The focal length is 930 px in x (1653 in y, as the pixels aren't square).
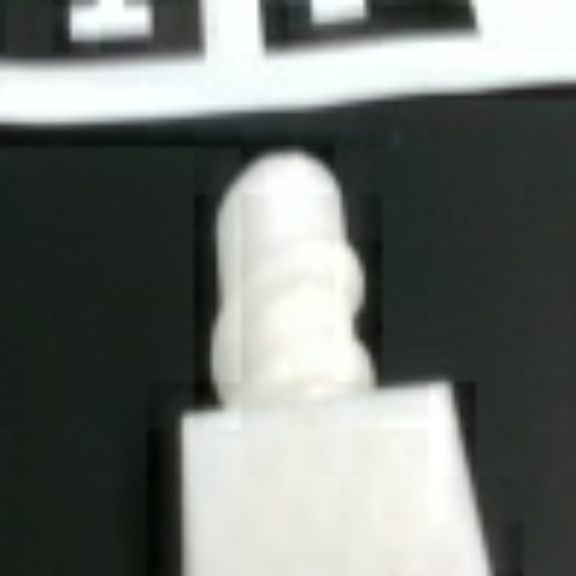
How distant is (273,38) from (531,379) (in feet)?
0.245

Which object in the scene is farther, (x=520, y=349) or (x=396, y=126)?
(x=396, y=126)

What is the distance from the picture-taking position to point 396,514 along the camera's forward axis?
4.48 inches

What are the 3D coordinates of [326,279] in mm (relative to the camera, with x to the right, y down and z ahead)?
(6, -1, 137)

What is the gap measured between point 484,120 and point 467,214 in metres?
0.018

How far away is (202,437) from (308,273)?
0.026 meters

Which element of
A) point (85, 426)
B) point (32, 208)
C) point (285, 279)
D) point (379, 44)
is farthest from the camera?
point (379, 44)

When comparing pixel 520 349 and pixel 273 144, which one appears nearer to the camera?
pixel 520 349

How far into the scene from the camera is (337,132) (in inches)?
7.92

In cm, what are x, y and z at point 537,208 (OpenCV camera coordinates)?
(5.0, -0.9, 19.4)

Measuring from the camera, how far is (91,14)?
215 millimetres

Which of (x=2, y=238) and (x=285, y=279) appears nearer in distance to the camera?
(x=285, y=279)

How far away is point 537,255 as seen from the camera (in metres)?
0.188

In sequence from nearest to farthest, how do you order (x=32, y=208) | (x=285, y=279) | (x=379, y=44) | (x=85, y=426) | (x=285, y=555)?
(x=285, y=555) → (x=285, y=279) → (x=85, y=426) → (x=32, y=208) → (x=379, y=44)

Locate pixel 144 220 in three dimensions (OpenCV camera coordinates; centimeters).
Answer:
(-2.9, -0.8, 18.7)

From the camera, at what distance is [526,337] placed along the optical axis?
0.587 feet

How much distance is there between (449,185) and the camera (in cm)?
19.6

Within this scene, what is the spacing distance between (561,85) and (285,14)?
0.201 feet

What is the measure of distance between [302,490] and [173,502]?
0.160 ft

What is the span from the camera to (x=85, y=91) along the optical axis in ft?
0.666

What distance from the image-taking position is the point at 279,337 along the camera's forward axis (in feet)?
0.435

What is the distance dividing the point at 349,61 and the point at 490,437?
65 mm

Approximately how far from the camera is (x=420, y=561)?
0.111m
